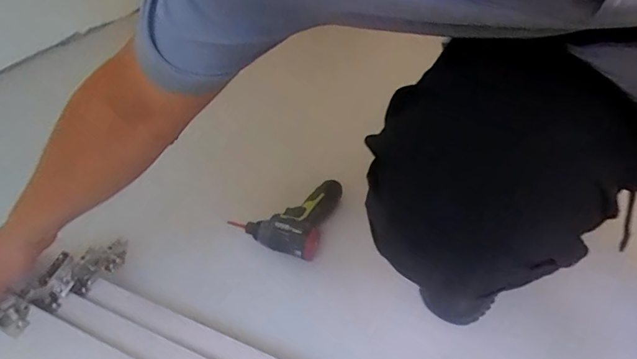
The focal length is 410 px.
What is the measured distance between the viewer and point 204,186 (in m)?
0.74

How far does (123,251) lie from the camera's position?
0.68 m

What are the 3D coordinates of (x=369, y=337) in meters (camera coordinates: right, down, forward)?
(0.084, 0.259, 0.675)

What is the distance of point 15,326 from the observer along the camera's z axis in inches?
20.80

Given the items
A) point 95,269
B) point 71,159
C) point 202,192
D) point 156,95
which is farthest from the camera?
point 202,192

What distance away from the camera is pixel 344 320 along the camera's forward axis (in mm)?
681

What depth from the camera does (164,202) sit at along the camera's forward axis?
0.73 meters

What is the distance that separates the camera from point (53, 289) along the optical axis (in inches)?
22.95

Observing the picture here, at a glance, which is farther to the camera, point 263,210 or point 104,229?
point 263,210

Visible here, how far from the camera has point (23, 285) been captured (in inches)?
21.63

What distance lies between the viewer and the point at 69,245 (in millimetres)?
596

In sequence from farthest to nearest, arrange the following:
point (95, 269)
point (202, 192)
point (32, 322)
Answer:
1. point (202, 192)
2. point (95, 269)
3. point (32, 322)

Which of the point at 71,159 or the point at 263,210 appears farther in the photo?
the point at 263,210

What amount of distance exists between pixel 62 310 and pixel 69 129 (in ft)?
0.94

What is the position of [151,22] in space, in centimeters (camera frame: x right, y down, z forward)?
(-14.0, -13.2, 34.6)

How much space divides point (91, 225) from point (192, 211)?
0.17 meters

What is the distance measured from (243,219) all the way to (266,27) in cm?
47.7

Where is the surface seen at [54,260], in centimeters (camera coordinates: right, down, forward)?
(-37.1, 11.4, 57.8)

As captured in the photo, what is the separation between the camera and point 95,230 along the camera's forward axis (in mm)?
630

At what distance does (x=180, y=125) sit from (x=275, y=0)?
0.602 ft

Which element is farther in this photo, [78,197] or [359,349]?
[359,349]

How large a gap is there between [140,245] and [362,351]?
1.352 ft

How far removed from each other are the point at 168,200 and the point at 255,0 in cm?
51.3
